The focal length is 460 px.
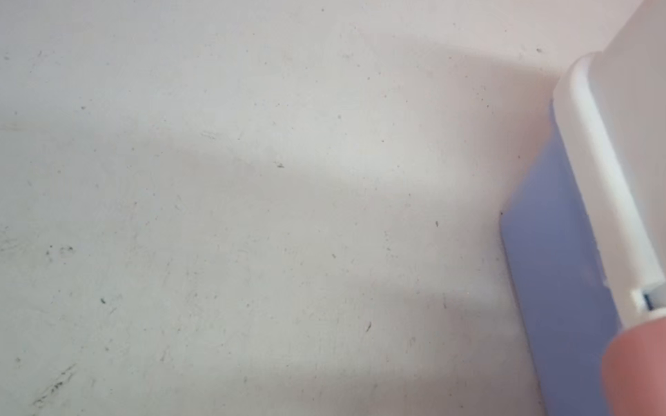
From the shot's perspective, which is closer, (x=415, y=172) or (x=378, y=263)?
(x=378, y=263)

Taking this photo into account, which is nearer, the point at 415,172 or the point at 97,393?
the point at 97,393

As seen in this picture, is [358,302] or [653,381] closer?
[653,381]

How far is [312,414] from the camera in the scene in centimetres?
15.8

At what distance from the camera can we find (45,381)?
0.519 ft

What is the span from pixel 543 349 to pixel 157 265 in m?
0.14

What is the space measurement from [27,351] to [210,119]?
10.4 centimetres

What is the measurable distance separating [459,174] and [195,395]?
0.14 metres

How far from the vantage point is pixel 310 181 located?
0.21 metres

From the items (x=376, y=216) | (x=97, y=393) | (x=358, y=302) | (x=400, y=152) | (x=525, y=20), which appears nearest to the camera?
(x=97, y=393)

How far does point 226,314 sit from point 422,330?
71mm

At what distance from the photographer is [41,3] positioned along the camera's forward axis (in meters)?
0.24

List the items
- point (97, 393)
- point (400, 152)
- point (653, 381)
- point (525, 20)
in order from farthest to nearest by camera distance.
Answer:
point (525, 20) > point (400, 152) > point (97, 393) > point (653, 381)

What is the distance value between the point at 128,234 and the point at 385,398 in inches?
4.18

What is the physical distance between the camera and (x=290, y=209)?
20.2 cm

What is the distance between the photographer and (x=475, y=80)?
267 mm

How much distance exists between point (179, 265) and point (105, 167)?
0.05 metres

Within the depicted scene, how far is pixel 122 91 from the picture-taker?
224 millimetres

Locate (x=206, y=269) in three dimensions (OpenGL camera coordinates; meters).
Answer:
(-0.043, -0.022, -0.184)

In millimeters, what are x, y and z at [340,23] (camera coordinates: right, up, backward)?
(8, 93, -273)

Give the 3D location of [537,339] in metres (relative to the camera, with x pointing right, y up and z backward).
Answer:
(0.081, -0.048, -0.168)

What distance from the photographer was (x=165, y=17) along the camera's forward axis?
252 millimetres

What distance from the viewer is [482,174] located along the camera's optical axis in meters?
0.23
